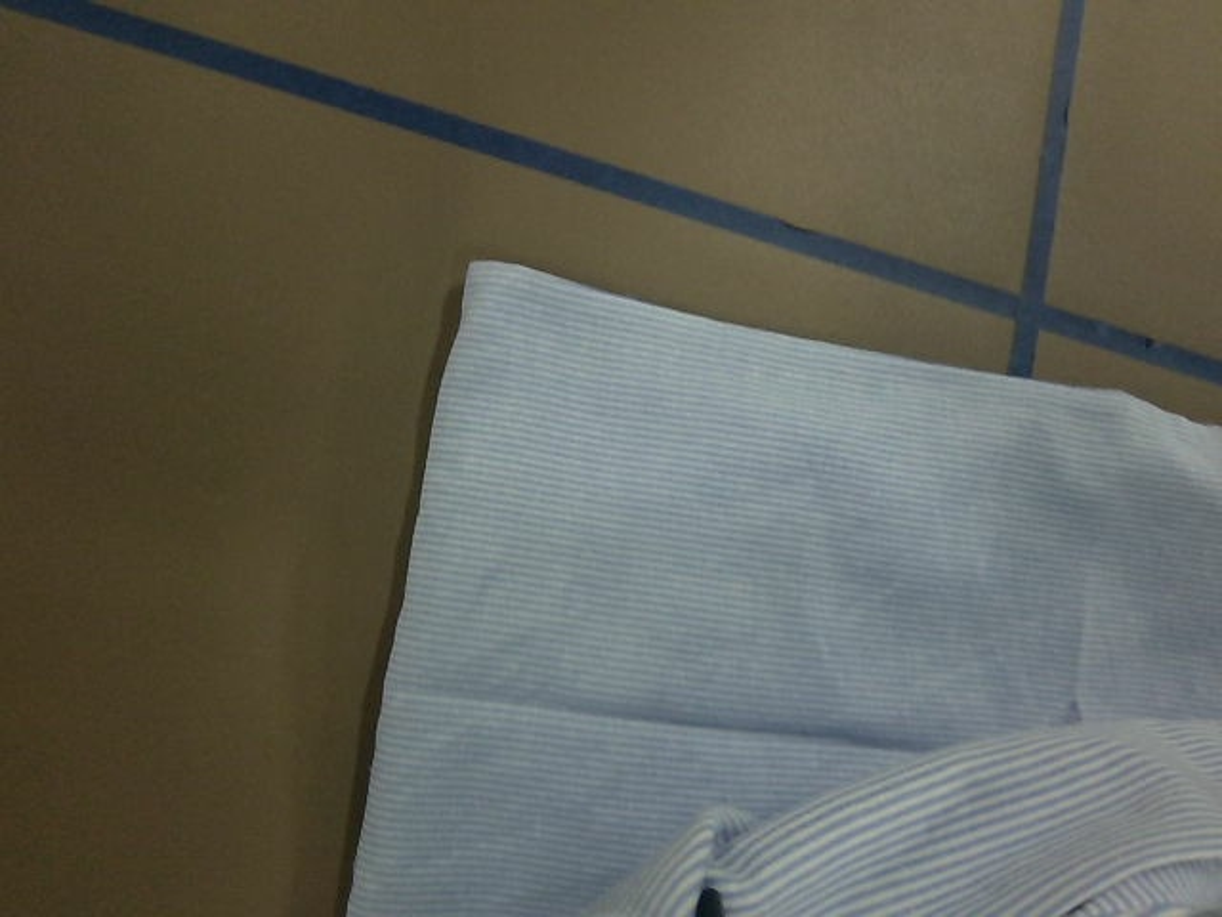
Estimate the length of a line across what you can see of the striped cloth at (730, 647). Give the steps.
True size ≈ 24.0 cm
Edge pixels: (408, 586), (1119, 721)
Size in the image = √((1119 − 408)² + (721 − 586)²) = 724 px
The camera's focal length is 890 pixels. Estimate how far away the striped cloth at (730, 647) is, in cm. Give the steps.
Depth = focal length × true size ÷ size in the image = 890 × 24.0 ÷ 724 = 29.5 cm
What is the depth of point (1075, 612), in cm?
30.7
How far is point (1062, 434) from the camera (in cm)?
31.3
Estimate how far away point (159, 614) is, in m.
0.260
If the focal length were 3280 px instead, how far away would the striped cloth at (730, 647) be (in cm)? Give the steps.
Depth = focal length × true size ÷ size in the image = 3280 × 24.0 ÷ 724 = 108.7 cm
